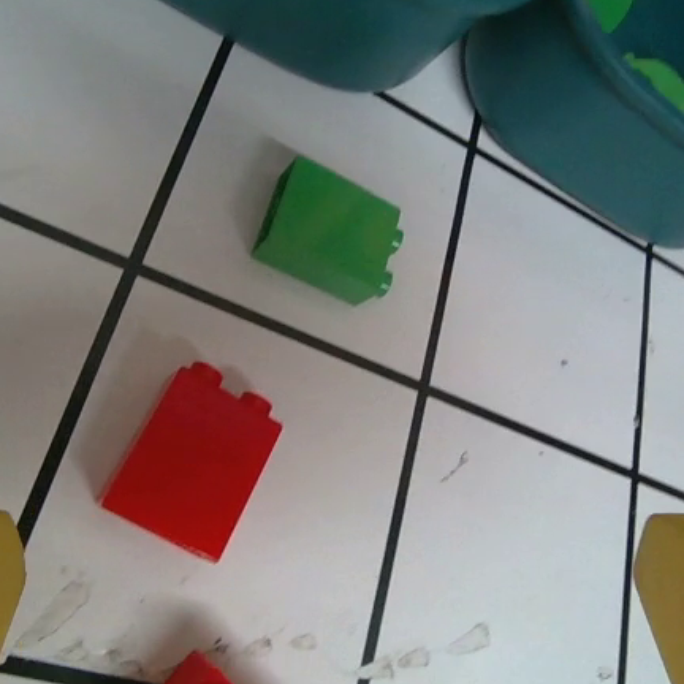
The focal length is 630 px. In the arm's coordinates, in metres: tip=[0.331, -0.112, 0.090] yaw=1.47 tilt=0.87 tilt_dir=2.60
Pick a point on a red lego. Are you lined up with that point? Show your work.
Red lego: pixel (187, 477)
Going straight down, the gripper lands at: (201, 530)
Gap right in the image ≈ -0.004 m
Gap up in the image ≈ 0.013 m
Image right, in the arm's axes = (cos(yaw), sin(yaw)) = (cos(1.47), sin(1.47)) = (0.101, 0.995)
Image up, in the arm's axes = (-sin(yaw), cos(yaw)) = (-0.995, 0.101)
Move = gap right × image right + gap up × image up = -0.004 × (0.101, 0.995) + 0.013 × (-0.995, 0.101) = (-0.013, -0.003) m
Goal = tip + move = (0.331, -0.112) + (-0.013, -0.003) = (0.318, -0.115) m
Length of the move = √((-0.013)² + (-0.003)²) = 0.013 m
Lined up (within 0.02 m)? 0.013 < 0.02, so yes
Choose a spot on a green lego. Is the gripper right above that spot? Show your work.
Green lego: pixel (328, 233)
Going straight down, the gripper lands at: (201, 530)
Gap right in the image ≈ 0.033 m
Gap up in the image ≈ 0.085 m
Image right, in the arm's axes = (cos(yaw), sin(yaw)) = (cos(1.47), sin(1.47)) = (0.101, 0.995)
Image up, in the arm's axes = (-sin(yaw), cos(yaw)) = (-0.995, 0.101)
Move = gap right × image right + gap up × image up = 0.033 × (0.101, 0.995) + 0.085 × (-0.995, 0.101) = (-0.081, 0.041) m
Goal = tip + move = (0.331, -0.112) + (-0.081, 0.041) = (0.250, -0.071) m
Length of the move = √((-0.081)² + 0.041²) = 0.091 m
Lined up (within 0.02 m)? 0.091 ≥ 0.02, so no
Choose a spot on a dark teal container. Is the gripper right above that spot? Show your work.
Dark teal container: pixel (325, 3)
Going straight down, the gripper lands at: (201, 530)
Gap right in the image ≈ 0.015 m
Gap up in the image ≈ 0.136 m
Image right, in the arm's axes = (cos(yaw), sin(yaw)) = (cos(1.47), sin(1.47)) = (0.101, 0.995)
Image up, in the arm's axes = (-sin(yaw), cos(yaw)) = (-0.995, 0.101)
Move = gap right × image right + gap up × image up = 0.015 × (0.101, 0.995) + 0.136 × (-0.995, 0.101) = (-0.134, 0.029) m
Goal = tip + move = (0.331, -0.112) + (-0.134, 0.029) = (0.197, -0.083) m
Length of the move = √((-0.134)² + 0.029²) = 0.137 m
Lined up (within 0.02 m)? 0.137 ≥ 0.02, so no
